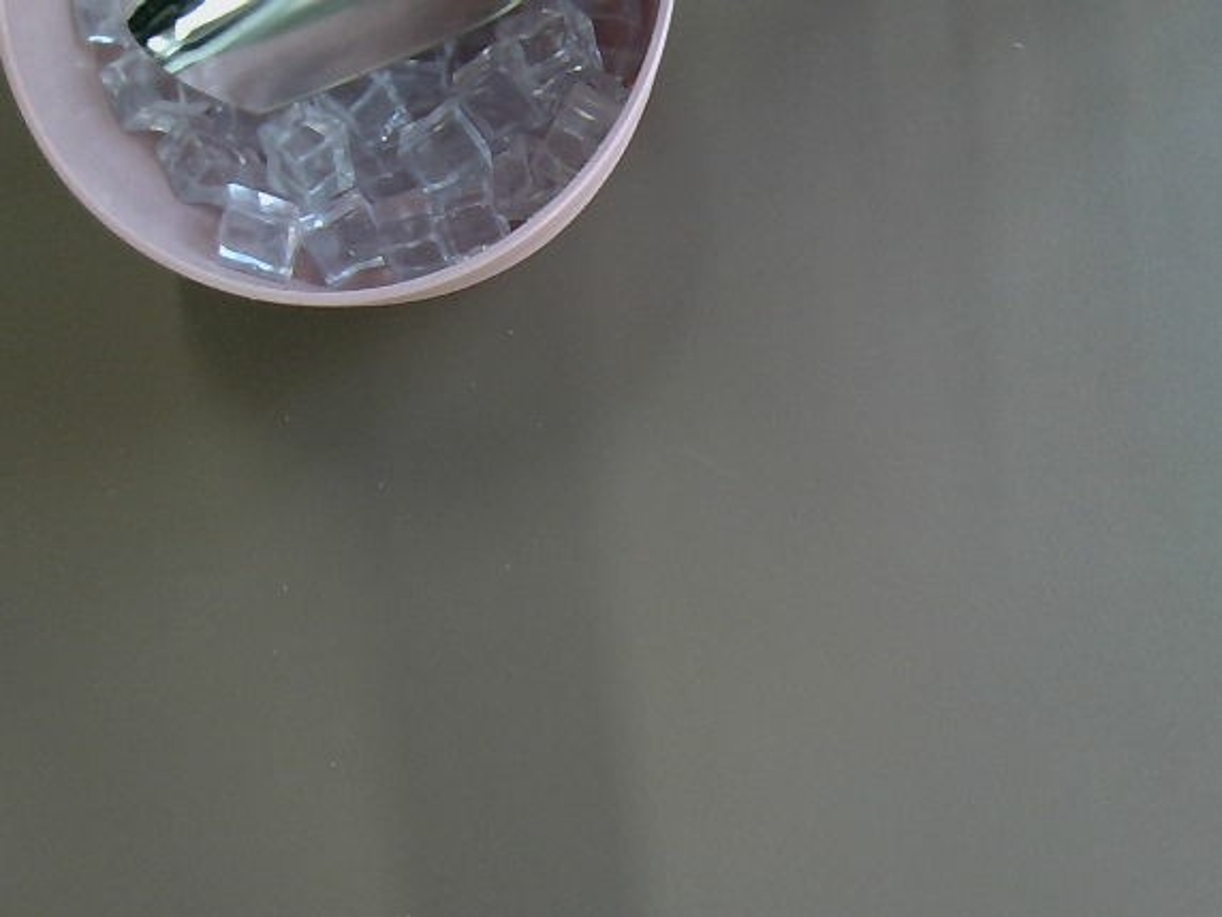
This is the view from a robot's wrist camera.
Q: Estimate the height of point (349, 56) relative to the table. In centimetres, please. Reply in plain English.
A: Point (349, 56) is 7.7 cm above the table.
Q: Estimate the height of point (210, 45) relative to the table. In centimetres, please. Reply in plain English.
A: Point (210, 45) is 8.3 cm above the table.
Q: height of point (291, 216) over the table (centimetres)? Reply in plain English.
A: Measured up from the table, point (291, 216) is at 5.6 cm.
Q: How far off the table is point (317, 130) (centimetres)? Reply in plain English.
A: Point (317, 130) is 5.9 cm above the table.
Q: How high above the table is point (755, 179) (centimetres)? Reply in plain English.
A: Point (755, 179) is 0.0 cm above the table.
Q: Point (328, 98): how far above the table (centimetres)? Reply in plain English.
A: Point (328, 98) is 6.1 cm above the table.
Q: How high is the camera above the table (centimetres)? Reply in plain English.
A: The camera is 36.4 cm above the table.
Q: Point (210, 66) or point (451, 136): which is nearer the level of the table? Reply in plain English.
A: Of point (210, 66) and point (451, 136), point (451, 136) is lower.
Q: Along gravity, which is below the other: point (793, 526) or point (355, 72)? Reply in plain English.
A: Of point (793, 526) and point (355, 72), point (793, 526) is lower.
